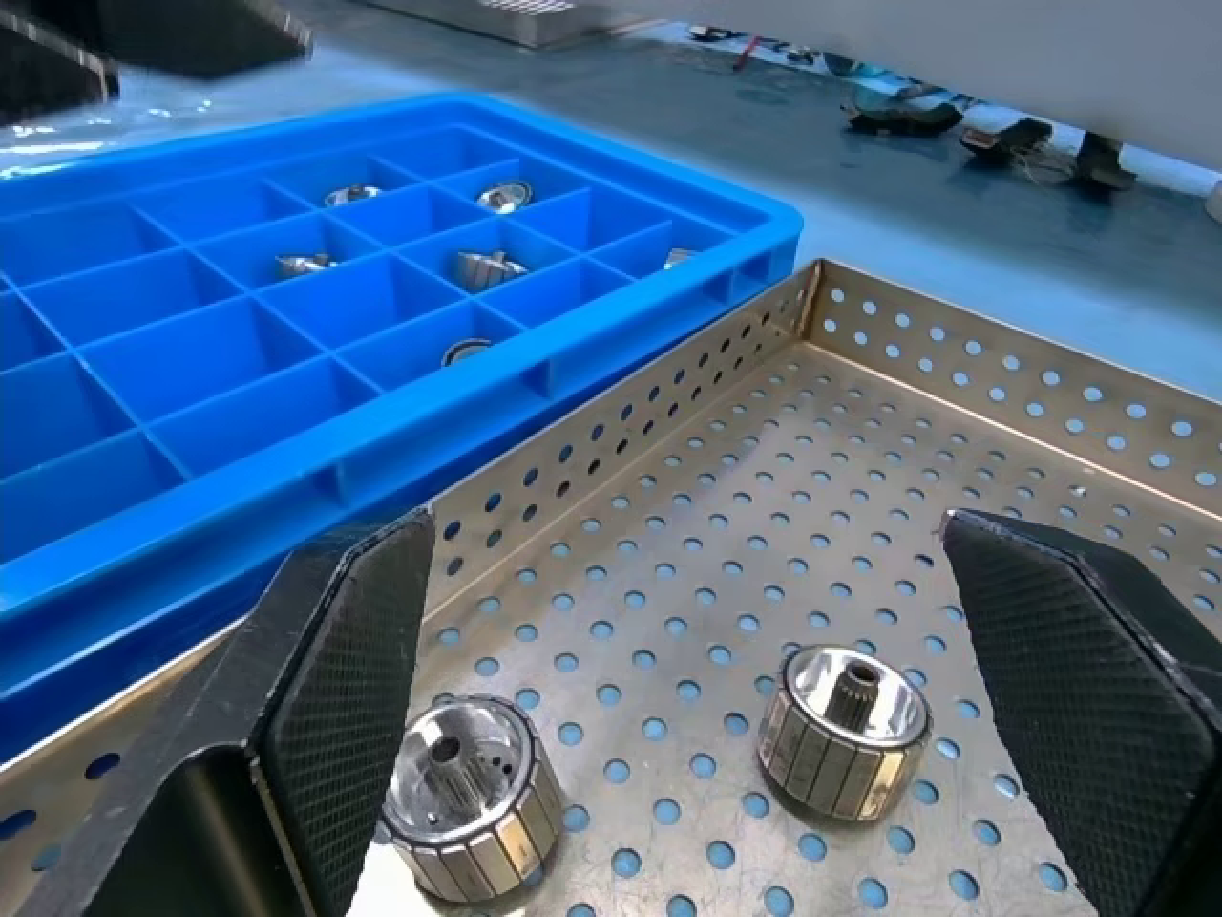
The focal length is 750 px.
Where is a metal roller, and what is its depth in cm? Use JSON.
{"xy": [846, 726], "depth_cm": 16.4}
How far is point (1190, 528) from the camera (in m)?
0.255
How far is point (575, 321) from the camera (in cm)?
22.7
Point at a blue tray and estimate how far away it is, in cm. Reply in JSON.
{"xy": [205, 409], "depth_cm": 21.2}
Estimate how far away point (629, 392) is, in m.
0.242
